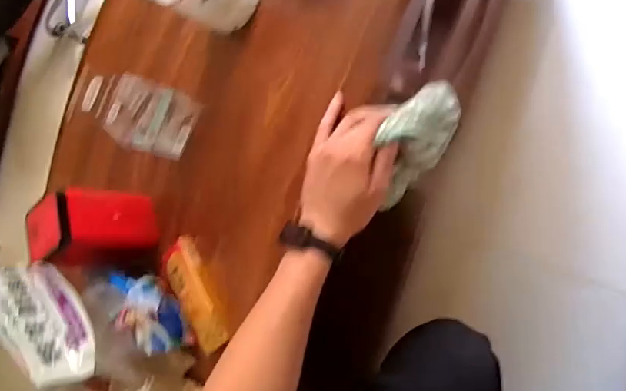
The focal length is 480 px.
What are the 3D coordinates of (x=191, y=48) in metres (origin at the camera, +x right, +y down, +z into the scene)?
(-0.186, -0.211, 0.656)

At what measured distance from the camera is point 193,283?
1.864 ft

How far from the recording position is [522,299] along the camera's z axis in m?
0.842

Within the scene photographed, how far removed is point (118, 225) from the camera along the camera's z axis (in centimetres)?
57.8

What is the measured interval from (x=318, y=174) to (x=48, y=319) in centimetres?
34.1

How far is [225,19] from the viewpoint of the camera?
0.551 m

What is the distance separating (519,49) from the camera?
2.954 feet

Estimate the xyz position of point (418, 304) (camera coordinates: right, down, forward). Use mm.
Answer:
(189, 200, 834)

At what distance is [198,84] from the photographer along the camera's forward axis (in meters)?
0.636

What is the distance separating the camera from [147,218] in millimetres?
592

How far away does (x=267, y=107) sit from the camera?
0.568 metres

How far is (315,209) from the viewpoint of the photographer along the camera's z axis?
47.5cm

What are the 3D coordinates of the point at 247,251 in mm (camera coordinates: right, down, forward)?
(-80, 65, 563)
